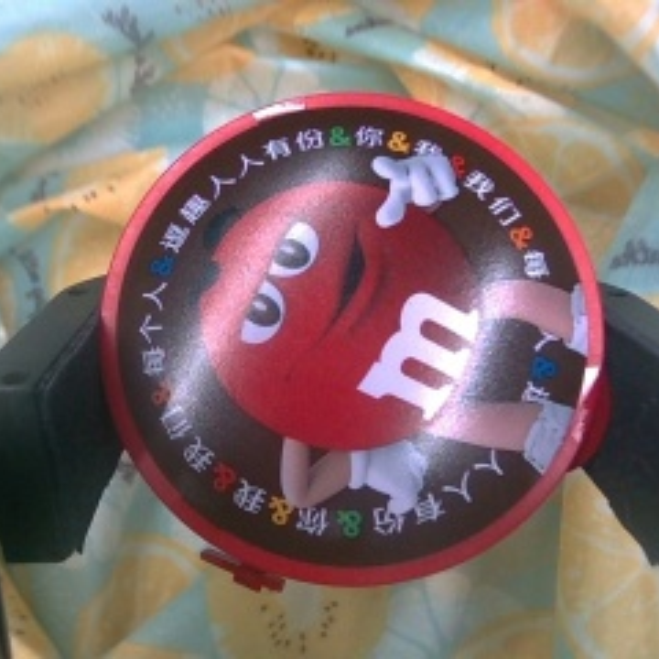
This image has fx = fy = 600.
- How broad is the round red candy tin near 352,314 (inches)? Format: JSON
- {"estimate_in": 2.8}
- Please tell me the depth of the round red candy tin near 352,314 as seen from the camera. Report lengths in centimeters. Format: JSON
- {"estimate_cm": 8.5}
